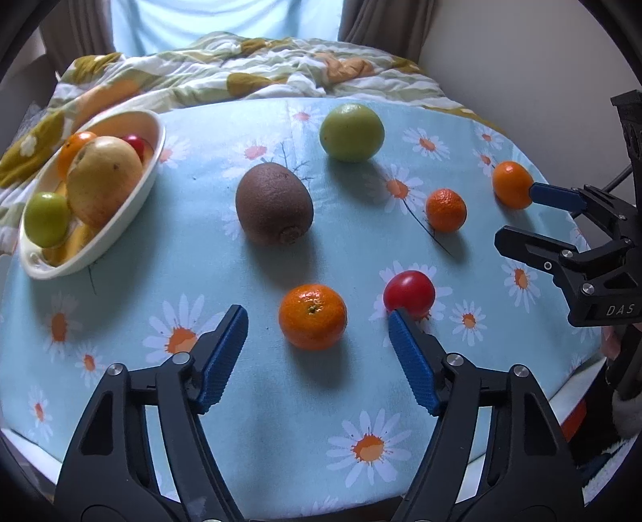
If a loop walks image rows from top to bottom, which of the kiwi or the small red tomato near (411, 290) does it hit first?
the kiwi

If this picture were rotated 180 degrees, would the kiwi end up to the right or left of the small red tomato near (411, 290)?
right

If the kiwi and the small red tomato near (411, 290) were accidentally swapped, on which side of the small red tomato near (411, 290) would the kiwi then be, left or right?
right

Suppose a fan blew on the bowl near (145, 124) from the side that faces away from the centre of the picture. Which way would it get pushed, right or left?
right

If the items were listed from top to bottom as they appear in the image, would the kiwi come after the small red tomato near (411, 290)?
no

